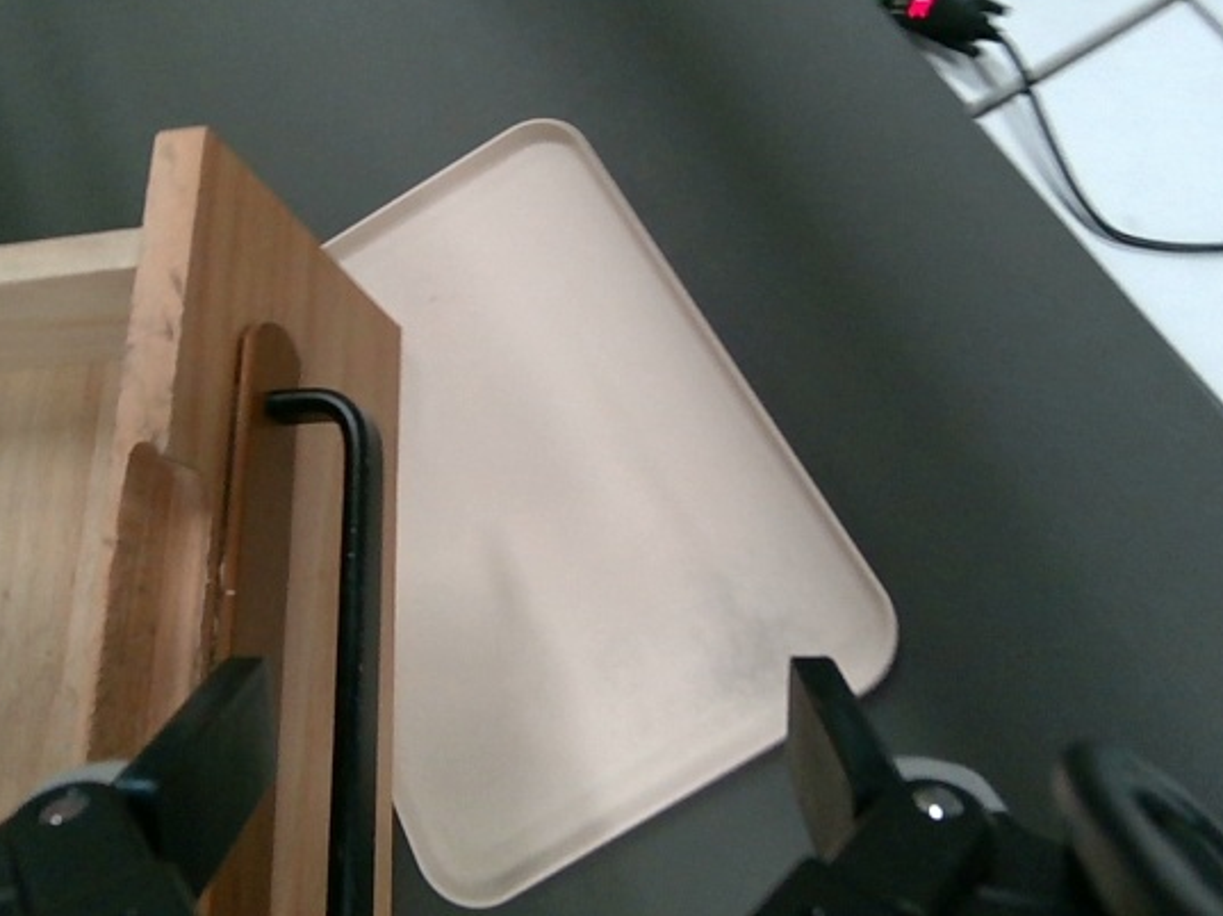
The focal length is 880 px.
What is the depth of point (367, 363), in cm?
28.3
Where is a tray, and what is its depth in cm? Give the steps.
Pixel: (611, 577)
Opposite edges: (353, 225), (691, 793)
Size in the image = √((691 − 353)² + (793 − 225)²) = 661 px
Real size ≈ 38.8 cm
Depth = focal length × real size / size in the image = 880 × 38.8 / 661 = 51.7 cm
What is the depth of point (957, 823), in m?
0.092
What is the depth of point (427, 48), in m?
0.607
